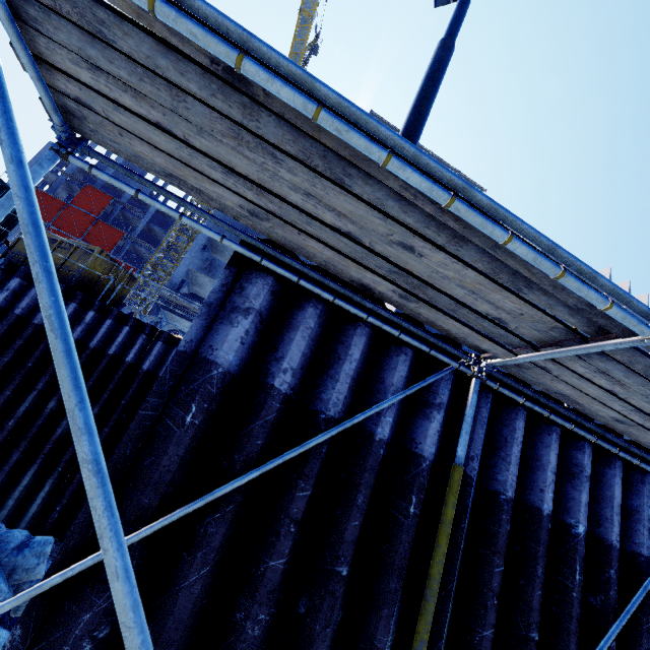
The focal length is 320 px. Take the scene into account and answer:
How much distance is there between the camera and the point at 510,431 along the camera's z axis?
3.38m

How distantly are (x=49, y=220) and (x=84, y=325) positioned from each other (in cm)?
4733

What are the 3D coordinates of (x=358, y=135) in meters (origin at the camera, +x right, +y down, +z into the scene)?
(0.14, -0.81, 1.38)

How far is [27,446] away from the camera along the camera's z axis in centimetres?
820

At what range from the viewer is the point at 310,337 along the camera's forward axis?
113 inches

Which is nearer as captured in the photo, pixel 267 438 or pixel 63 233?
pixel 267 438

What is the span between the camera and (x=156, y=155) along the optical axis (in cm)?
225

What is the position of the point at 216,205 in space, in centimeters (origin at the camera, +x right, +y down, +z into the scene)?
(-85, -93, 254)

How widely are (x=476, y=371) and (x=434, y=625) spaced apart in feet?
7.05

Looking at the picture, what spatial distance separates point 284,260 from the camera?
9.17 feet

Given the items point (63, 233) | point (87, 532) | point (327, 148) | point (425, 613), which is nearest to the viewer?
point (327, 148)

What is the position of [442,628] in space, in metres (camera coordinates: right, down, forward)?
(0.95, 2.47, 2.64)

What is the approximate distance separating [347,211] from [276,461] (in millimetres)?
1855

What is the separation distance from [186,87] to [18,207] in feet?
4.05

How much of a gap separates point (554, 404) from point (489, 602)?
1.96 metres

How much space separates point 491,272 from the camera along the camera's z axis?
208cm

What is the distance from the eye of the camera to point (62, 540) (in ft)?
26.2

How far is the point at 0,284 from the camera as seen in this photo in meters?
8.85

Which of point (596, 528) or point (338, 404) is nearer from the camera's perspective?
point (338, 404)

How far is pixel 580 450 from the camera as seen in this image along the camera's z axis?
3.65m

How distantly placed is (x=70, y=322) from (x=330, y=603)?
1012 centimetres

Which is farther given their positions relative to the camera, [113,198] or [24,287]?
[113,198]

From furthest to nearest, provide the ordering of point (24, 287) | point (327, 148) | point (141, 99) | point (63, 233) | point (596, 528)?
point (63, 233)
point (24, 287)
point (596, 528)
point (141, 99)
point (327, 148)
